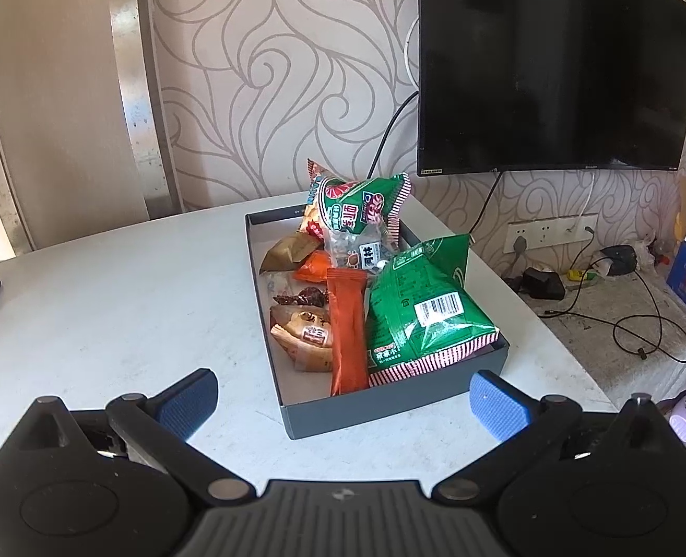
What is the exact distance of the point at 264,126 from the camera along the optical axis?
2.164ft

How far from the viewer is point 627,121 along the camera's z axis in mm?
714

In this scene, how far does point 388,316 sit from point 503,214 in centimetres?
72.4

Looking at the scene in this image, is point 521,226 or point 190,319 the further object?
point 521,226

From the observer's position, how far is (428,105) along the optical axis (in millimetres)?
617

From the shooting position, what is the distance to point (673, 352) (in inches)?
28.54

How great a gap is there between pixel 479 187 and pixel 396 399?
27.30 inches

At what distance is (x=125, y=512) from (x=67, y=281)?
20.86 inches

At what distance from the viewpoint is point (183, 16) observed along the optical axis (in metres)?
0.51

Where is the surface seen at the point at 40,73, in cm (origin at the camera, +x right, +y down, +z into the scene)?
(-51.5, -35.1, 44.2)

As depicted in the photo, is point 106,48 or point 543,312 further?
point 543,312

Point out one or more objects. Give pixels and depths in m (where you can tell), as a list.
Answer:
- white counter (101, 310): 0.388 m
- dark grey box (393, 399): 0.259 m
- green-and-red bag (359, 205): 0.410 m
- clear packet (359, 255)
- wall TV (550, 59): 0.599 m
- long orange stick pack (347, 336): 0.277 m

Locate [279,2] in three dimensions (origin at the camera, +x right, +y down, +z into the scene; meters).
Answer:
(-0.108, -0.470, 0.537)

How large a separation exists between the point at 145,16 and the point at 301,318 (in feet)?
1.87

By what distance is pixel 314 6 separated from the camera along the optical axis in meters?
0.55

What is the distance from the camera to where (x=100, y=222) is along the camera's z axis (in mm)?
624

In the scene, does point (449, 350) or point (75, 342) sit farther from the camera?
point (75, 342)

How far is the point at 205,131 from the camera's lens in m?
0.64
